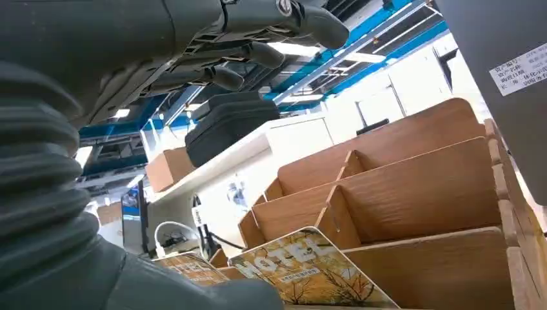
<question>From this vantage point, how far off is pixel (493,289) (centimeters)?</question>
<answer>11.4 cm</answer>
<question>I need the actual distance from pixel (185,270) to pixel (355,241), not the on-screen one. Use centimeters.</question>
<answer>12.1 cm</answer>
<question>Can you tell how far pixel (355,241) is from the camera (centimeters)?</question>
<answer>20.8 cm</answer>
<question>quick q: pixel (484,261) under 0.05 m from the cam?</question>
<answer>no</answer>
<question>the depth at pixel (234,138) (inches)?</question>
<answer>28.3 in</answer>
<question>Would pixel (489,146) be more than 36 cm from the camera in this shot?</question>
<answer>no</answer>
